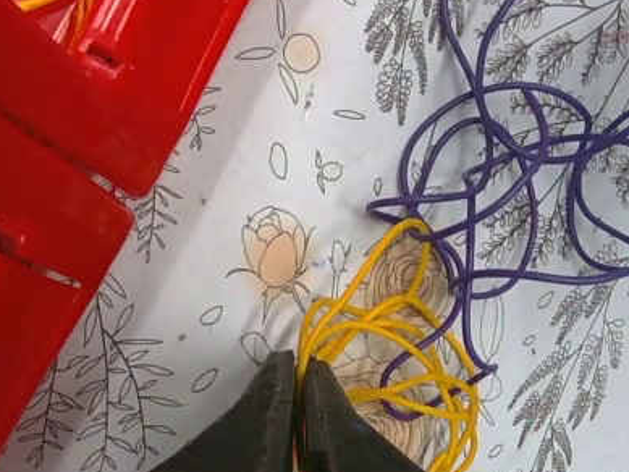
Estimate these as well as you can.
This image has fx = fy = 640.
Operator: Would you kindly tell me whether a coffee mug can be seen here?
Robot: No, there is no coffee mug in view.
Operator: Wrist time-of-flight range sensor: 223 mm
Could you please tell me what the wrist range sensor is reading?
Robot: 223 mm
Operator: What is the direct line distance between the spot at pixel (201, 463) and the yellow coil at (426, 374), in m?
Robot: 0.098
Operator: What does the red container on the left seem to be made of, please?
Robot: It seems to be made of plastic.
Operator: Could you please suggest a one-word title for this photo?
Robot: Tangles
